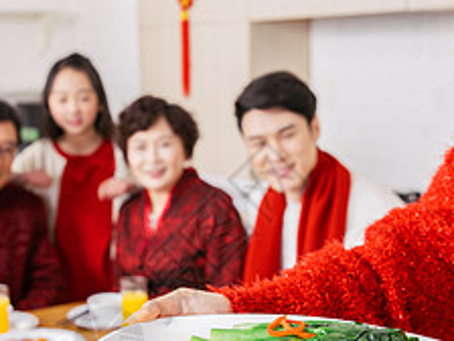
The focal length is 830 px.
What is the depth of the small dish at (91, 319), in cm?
238.4
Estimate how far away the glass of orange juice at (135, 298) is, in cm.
234.4
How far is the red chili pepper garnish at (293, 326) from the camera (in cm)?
91.8
